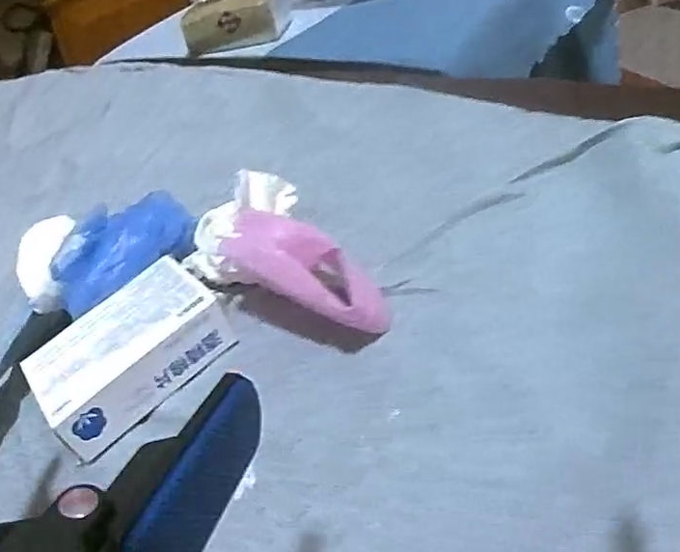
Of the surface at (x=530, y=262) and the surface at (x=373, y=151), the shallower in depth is the surface at (x=530, y=262).
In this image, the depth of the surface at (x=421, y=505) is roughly 205 mm.
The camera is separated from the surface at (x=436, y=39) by 569 mm.
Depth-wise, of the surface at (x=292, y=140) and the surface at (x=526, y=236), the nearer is the surface at (x=526, y=236).
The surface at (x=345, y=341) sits 278 mm from the camera.
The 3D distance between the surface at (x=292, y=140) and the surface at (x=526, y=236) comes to 211 mm.
